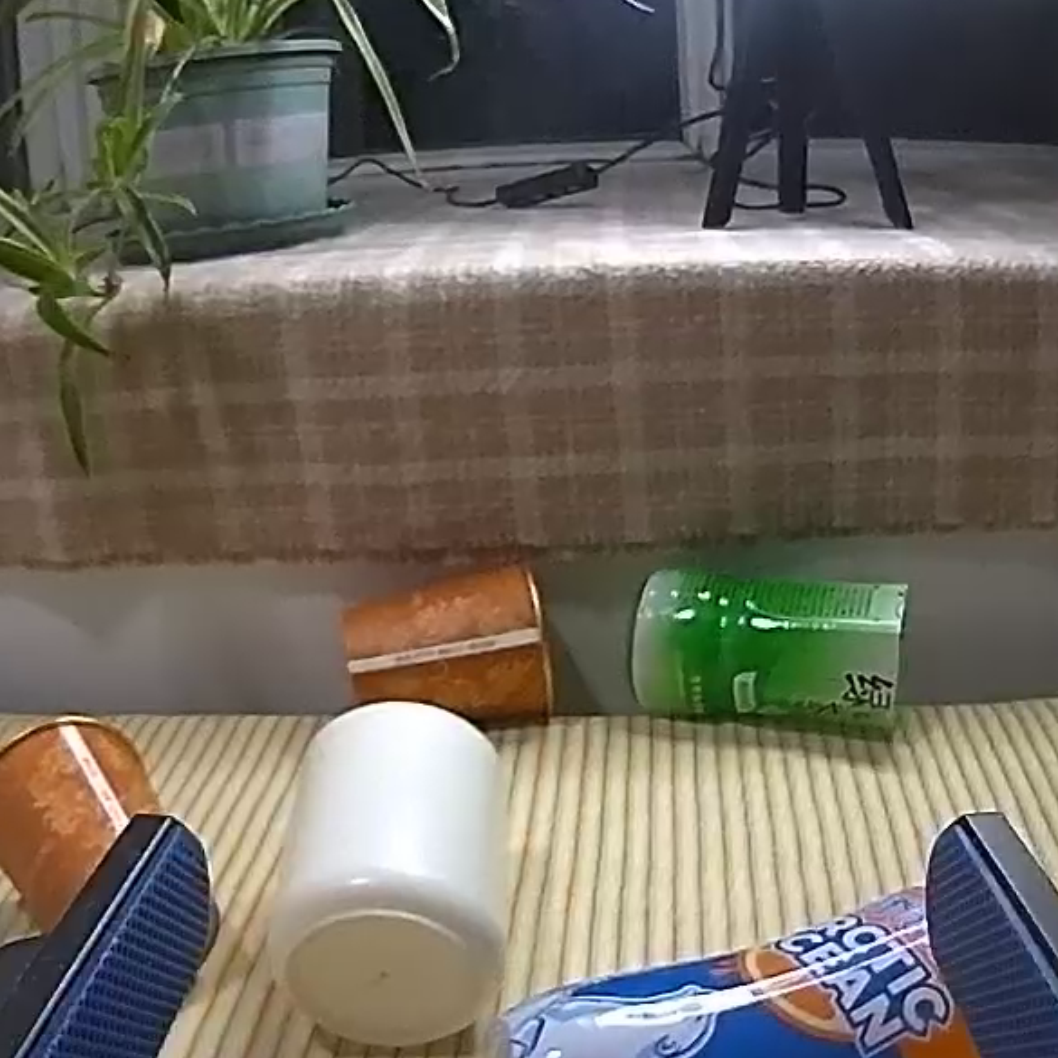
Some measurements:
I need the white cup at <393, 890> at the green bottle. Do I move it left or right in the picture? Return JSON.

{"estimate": "right"}

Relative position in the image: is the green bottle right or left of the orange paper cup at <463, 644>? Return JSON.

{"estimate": "right"}

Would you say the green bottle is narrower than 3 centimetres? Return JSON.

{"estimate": false}

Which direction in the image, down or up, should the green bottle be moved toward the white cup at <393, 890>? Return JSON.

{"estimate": "down"}

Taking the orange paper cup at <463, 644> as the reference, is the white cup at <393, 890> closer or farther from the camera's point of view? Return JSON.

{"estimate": "closer"}

